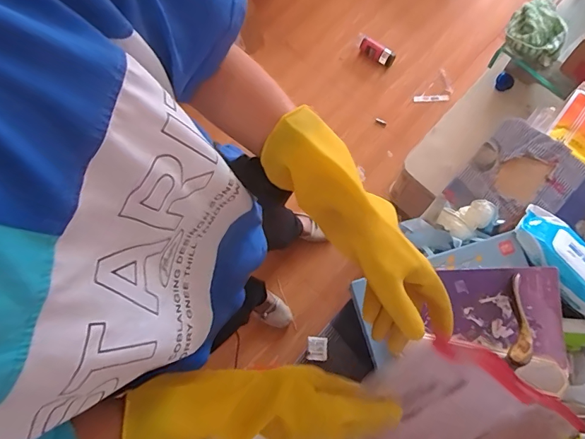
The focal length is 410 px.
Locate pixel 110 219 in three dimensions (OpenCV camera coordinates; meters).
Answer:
(-0.119, 0.000, 0.285)

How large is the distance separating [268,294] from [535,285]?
0.915 meters

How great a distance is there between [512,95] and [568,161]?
0.502 metres

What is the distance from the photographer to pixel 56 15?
22.2 centimetres

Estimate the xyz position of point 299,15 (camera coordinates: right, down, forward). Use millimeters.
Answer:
(33, -782, 1571)

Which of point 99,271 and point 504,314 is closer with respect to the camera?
point 99,271

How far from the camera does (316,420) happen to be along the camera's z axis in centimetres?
39.6

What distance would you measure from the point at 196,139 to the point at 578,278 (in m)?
0.519

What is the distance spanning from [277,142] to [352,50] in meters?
1.255

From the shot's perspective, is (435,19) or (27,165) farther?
(435,19)

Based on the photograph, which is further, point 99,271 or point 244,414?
point 244,414

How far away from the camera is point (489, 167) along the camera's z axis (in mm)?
639

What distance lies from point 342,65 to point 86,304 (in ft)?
4.582

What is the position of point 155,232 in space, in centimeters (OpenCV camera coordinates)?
(-10.5, 1.0, 33.2)

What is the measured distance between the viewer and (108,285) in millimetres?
299

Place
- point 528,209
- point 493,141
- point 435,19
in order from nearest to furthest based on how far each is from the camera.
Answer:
point 528,209, point 493,141, point 435,19

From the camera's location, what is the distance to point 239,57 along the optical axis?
0.392 metres

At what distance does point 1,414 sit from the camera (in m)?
0.259

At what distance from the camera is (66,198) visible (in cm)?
24.8

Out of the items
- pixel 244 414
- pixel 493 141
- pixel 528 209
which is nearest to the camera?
pixel 244 414

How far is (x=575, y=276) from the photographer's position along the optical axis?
515mm

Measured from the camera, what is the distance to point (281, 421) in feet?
1.316

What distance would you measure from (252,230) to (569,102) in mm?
661
